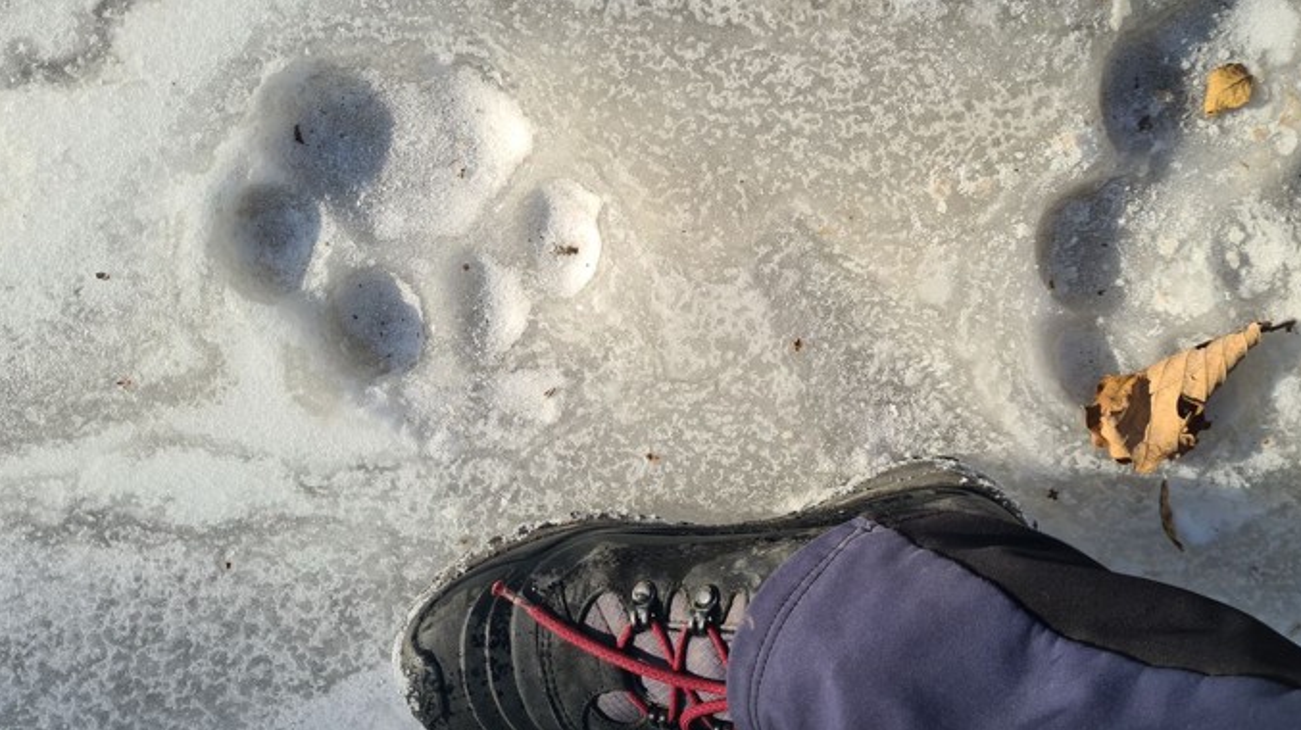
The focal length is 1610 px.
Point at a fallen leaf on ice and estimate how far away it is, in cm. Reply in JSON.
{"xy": [1165, 400], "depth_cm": 72.9}
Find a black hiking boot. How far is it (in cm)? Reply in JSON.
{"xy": [621, 623], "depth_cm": 73.7}
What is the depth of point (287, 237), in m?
0.75
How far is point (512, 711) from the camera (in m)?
0.73
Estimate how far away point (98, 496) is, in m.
0.76
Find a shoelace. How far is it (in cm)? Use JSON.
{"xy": [669, 675], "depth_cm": 71.2}
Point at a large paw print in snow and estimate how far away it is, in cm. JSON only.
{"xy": [1221, 185], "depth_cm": 73.0}
